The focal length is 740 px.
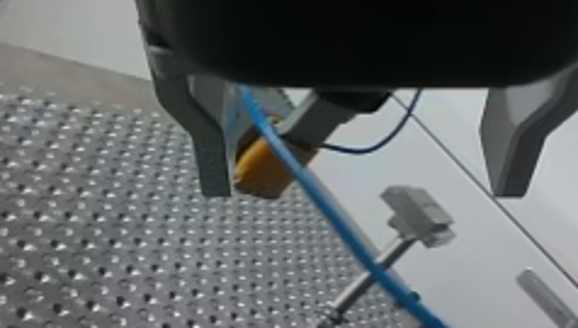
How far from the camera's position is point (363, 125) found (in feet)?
3.90

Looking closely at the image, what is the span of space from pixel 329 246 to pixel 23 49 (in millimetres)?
282

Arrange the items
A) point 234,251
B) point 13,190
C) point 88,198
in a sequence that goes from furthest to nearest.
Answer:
point 234,251, point 88,198, point 13,190

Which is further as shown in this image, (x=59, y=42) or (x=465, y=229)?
(x=59, y=42)

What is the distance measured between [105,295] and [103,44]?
1248 mm

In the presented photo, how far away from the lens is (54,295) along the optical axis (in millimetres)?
356

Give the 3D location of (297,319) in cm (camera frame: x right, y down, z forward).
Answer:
(0.6, 10.3, 49.2)

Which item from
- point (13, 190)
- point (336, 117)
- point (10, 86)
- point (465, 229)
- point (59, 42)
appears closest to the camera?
point (336, 117)

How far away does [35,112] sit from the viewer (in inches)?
18.38

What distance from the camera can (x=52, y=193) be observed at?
0.42 m

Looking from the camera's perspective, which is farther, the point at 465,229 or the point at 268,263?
the point at 465,229

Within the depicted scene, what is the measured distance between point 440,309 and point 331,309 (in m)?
0.63

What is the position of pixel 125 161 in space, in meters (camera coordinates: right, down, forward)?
(-0.109, -0.002, 0.495)

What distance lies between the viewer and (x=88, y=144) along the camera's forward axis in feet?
1.58

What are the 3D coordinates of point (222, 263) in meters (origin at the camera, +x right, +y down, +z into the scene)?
(-0.043, 0.065, 0.481)

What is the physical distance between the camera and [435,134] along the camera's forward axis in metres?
1.14

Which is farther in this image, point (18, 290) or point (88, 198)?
point (88, 198)

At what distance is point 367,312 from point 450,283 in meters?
0.56

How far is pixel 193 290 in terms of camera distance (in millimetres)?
438

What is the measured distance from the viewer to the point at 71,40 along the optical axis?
160.9cm

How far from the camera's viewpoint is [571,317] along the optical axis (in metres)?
1.01

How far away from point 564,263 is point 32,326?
86.3 cm

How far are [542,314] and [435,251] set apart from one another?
0.18 metres
